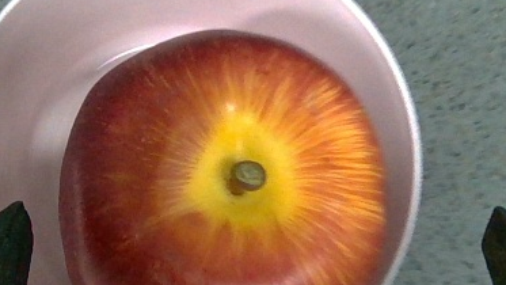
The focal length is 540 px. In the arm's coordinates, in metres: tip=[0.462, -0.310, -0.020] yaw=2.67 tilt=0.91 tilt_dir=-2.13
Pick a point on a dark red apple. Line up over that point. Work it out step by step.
Dark red apple: pixel (224, 200)
Where the gripper would land: (256, 225)
Gap right in the image ≈ -0.007 m
Gap up in the image ≈ 0.004 m
Image right, in the arm's axes = (cos(yaw), sin(yaw)) = (cos(2.67), sin(2.67)) = (-0.891, 0.454)
Image up, in the arm's axes = (-sin(yaw), cos(yaw)) = (-0.454, -0.891)
Move = gap right · image right + gap up · image up = -0.007 · (-0.891, 0.454) + 0.004 · (-0.454, -0.891) = (0.004, -0.007) m
Target = tip + move = (0.462, -0.310) + (0.004, -0.007) = (0.466, -0.317) m
Length of the move = √(0.004² + (-0.007)²) = 0.008 m
Lined up already (within 0.02 m)? 0.008 < 0.02, so yes
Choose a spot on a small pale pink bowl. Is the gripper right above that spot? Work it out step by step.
Small pale pink bowl: pixel (40, 63)
Where the gripper would land: (256, 225)
Gap right in the image ≈ -0.052 m
Gap up in the image ≈ 0.049 m
Image right, in the arm's axes = (cos(yaw), sin(yaw)) = (cos(2.67), sin(2.67)) = (-0.891, 0.454)
Image up, in the arm's axes = (-sin(yaw), cos(yaw)) = (-0.454, -0.891)
Move = gap right · image right + gap up · image up = -0.052 · (-0.891, 0.454) + 0.049 · (-0.454, -0.891) = (0.024, -0.067) m
Target = tip + move = (0.462, -0.310) + (0.024, -0.067) = (0.486, -0.377) m
Length of the move = √(0.024² + (-0.067)²) = 0.071 m
Lined up (within 0.02 m)? 0.071 ≥ 0.02, so no
